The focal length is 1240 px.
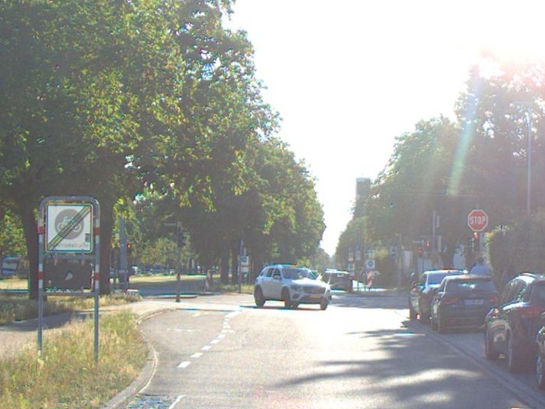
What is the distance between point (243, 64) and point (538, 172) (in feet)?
38.7

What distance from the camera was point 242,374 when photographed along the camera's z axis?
1858 cm

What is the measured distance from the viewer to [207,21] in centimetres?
4134

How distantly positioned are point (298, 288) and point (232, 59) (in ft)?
30.5

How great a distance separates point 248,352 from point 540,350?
7.42 metres

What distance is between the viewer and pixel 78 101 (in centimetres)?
2732

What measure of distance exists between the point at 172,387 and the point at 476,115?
116 feet

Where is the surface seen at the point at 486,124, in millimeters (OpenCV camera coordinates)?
(9017, -3223, 52116)

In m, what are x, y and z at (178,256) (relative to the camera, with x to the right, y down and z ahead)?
(-4.00, 2.12, 53.70)

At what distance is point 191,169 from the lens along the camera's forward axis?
150 ft

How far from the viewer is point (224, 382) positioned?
56.5ft

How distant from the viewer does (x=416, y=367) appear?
20.5 m

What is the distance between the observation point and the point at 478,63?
5175 cm

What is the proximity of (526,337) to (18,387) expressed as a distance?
810cm

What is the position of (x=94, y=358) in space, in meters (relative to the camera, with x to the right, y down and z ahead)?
(-2.51, 2.08, 17.77)

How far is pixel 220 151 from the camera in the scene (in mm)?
45161

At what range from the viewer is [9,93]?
24.8 m

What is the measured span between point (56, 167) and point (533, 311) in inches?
734
